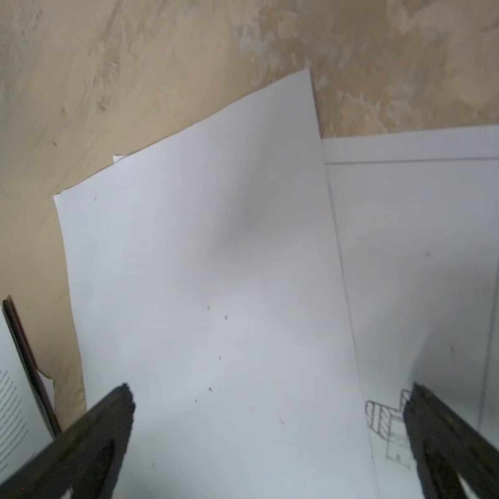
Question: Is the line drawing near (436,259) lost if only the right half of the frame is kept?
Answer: no

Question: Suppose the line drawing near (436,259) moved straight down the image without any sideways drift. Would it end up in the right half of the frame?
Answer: yes

